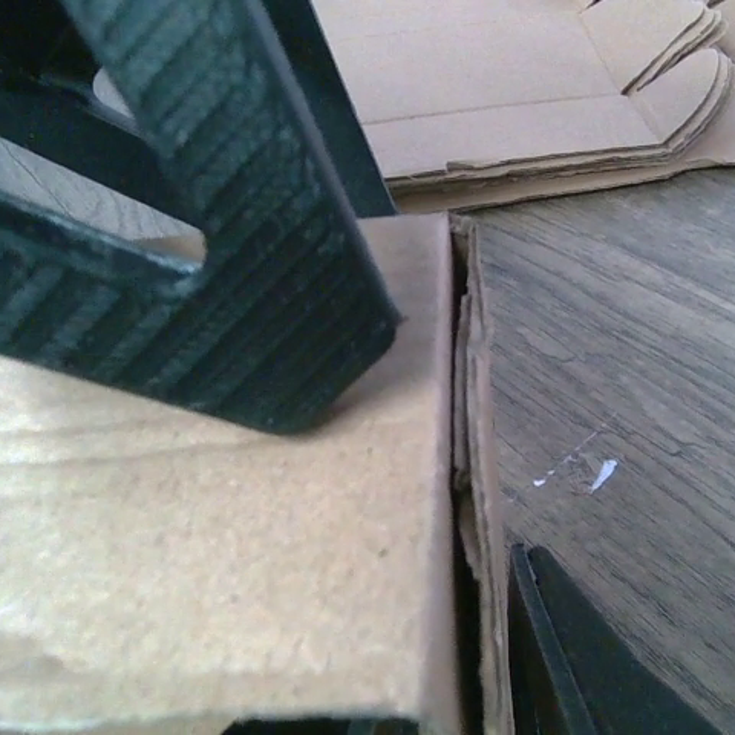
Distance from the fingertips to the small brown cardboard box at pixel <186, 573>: 5.4 centimeters.
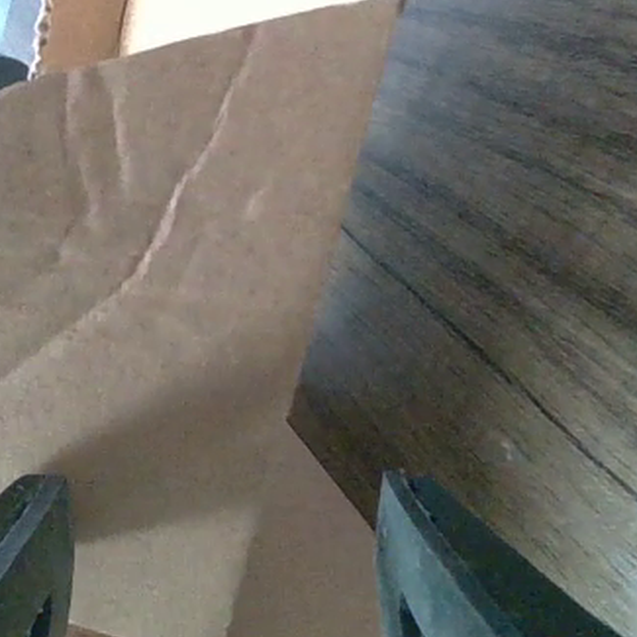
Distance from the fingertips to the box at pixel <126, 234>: 3.8 centimeters.
